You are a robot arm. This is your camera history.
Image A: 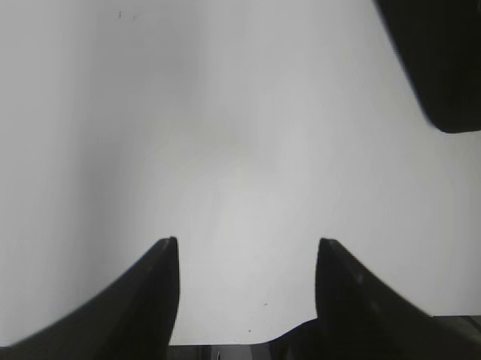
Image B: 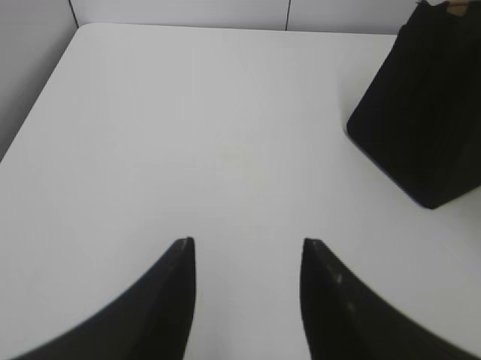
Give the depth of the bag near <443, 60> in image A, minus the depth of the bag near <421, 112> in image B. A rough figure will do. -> -0.14 meters
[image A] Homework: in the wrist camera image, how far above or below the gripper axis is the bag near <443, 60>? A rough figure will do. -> up by 0.05 meters
